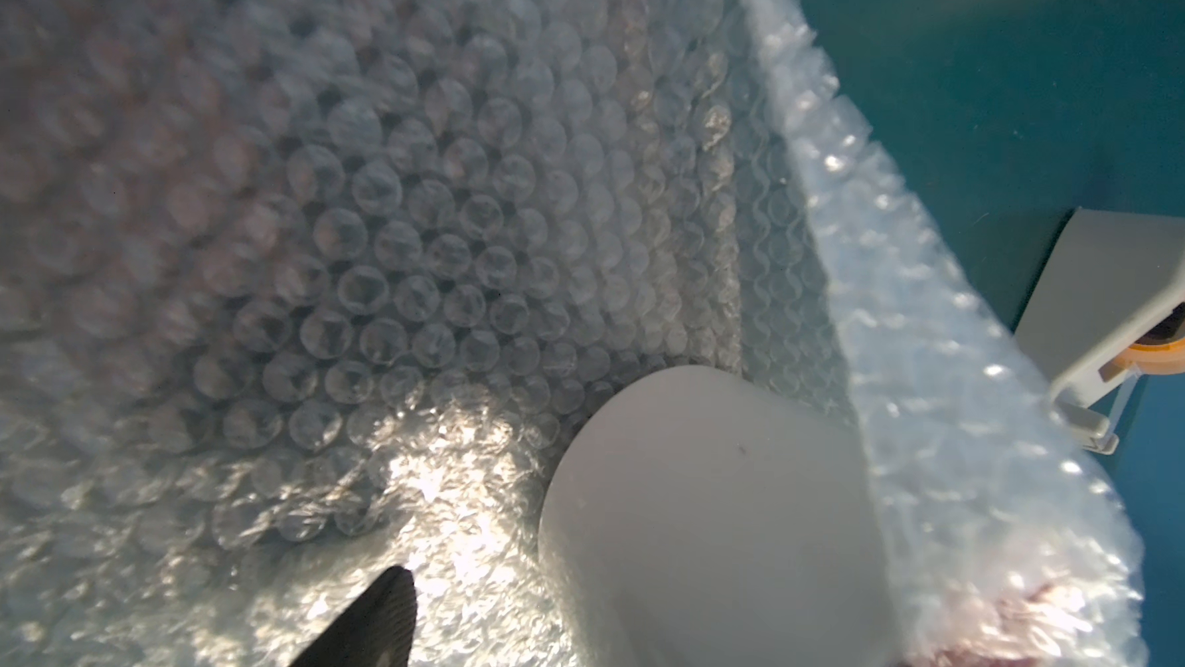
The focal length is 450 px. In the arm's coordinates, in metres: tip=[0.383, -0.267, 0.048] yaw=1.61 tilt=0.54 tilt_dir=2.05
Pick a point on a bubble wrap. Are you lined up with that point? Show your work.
Bubble wrap: at (412, 161)
Spot straight below the gripper: (560, 490)
Gap right in the picture ≈ -0.027 m
Gap up in the picture ≈ 0.075 m
Picture right, in the arm's axes = (cos(yaw), sin(yaw)) = (cos(1.61), sin(1.61)) = (-0.039, 0.999)
Picture up, in the arm's axes = (-sin(yaw), cos(yaw)) = (-0.999, -0.039)
Move = gap right × picture right + gap up × picture up = -0.027 × (-0.039, 0.999) + 0.075 × (-0.999, -0.039) = (-0.074, -0.030) m
Goal = tip + move = (0.383, -0.267) + (-0.074, -0.030) = (0.309, -0.297) m
Distance to move = √((-0.074)² + (-0.030)²) = 0.080 m
Lined up (within 0.02 m)? 0.080 ≥ 0.02, so no
